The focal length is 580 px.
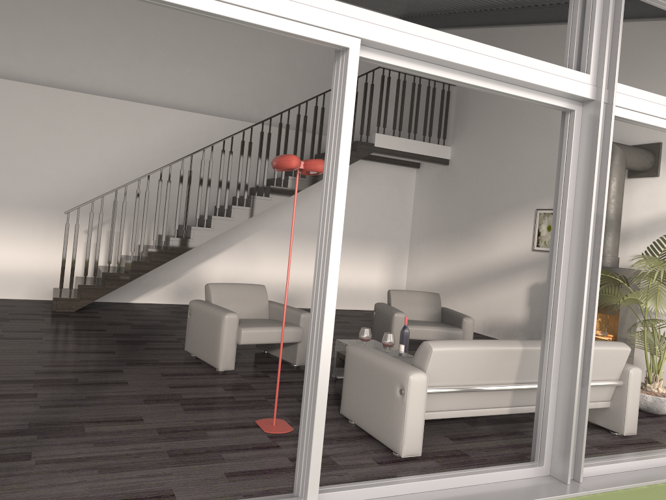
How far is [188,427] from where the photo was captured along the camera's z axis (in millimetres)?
3665

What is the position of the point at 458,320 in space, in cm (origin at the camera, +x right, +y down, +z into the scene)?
(141, 104, 647)

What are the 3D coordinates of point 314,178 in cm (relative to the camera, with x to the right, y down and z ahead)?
(-28, -75, 885)

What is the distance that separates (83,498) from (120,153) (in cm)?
668

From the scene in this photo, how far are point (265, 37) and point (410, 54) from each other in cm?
828

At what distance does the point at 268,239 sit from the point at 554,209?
6554 millimetres

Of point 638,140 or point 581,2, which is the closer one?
point 581,2

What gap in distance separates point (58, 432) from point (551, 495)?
2.81 m

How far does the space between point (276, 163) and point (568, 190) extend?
1791 mm

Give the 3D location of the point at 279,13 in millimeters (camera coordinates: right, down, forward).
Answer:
(-228, -922, 2482)

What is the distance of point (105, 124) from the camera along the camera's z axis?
8.46 meters

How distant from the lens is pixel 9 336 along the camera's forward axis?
18.7 ft

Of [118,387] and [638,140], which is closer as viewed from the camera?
[118,387]

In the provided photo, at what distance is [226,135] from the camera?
9.24 meters

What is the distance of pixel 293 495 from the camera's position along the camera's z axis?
2.74 meters

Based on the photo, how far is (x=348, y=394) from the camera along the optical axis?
4022mm

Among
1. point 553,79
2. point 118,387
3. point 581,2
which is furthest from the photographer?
point 118,387

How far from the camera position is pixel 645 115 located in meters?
3.53

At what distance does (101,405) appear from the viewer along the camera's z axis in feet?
12.9

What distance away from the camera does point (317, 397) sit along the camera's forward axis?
262cm

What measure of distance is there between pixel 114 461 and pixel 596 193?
121 inches

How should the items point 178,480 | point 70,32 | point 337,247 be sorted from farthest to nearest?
point 70,32 → point 178,480 → point 337,247

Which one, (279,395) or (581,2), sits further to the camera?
(279,395)
